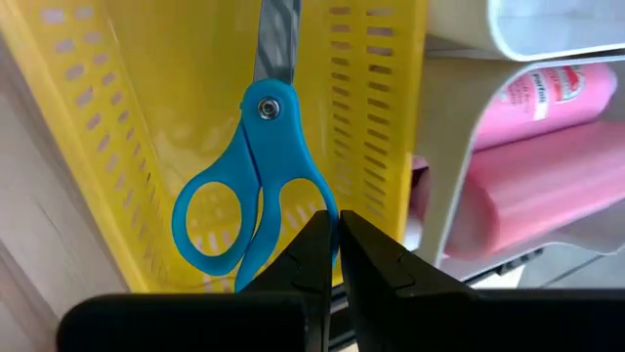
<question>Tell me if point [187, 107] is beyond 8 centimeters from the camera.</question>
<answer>Yes.</answer>
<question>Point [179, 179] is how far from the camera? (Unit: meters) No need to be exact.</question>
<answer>Approximately 0.15 meters.</answer>
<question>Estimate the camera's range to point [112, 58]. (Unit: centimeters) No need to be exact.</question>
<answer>Looks like 12 centimeters.</answer>
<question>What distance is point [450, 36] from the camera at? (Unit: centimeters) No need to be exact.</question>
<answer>Roughly 11 centimeters from the viewpoint.</answer>
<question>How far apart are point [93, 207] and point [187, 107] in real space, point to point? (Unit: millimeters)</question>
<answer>It comes to 64 millimeters.</answer>
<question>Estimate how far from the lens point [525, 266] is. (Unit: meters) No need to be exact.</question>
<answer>0.37 meters from the camera.</answer>
